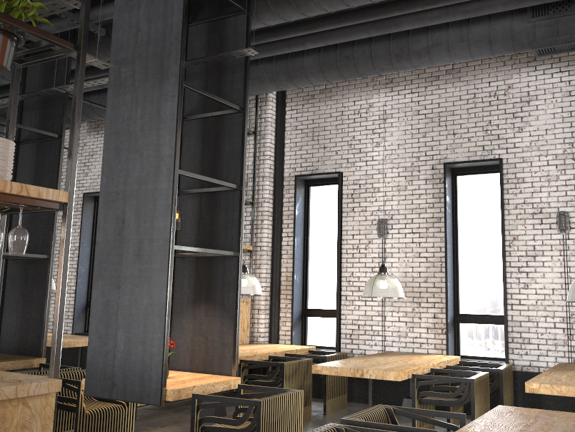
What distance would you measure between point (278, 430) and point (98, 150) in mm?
8885

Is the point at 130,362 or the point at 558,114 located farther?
the point at 558,114

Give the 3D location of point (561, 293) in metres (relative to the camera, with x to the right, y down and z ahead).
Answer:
(3.43, 0.97, 7.84)

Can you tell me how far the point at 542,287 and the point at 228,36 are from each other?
16.3ft

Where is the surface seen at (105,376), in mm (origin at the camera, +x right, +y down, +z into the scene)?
(-1484, 1305, 5304)

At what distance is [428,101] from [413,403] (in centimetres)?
446

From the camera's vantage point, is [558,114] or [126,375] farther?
[558,114]

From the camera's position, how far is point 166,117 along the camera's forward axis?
209 inches

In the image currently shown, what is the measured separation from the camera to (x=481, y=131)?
859 cm

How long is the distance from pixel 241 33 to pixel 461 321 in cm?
498

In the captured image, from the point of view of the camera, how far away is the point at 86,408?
19.3 ft

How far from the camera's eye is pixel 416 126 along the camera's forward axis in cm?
910

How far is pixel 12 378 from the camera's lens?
3393 millimetres

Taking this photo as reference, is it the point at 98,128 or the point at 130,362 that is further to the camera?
the point at 98,128

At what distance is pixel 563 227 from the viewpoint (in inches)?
307

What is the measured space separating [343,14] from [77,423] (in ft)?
16.2

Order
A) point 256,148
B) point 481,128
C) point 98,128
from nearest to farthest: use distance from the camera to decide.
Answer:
point 481,128 < point 256,148 < point 98,128

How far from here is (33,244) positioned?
751 cm

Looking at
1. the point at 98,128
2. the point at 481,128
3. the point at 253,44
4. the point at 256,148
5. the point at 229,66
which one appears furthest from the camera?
the point at 98,128

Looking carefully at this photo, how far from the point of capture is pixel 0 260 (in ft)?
12.5

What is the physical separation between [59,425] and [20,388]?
3.27m

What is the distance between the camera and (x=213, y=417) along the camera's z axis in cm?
499

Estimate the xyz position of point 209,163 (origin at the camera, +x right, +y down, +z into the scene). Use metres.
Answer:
(-0.77, -0.52, 6.29)
